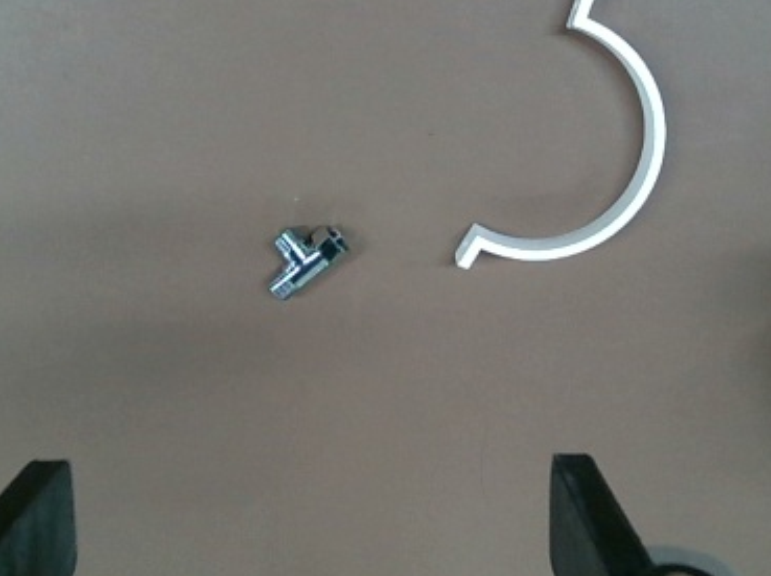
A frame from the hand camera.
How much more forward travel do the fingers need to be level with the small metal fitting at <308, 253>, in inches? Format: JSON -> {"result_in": 14.5}
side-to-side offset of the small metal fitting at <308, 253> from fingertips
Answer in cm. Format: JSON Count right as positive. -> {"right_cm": -3.0}
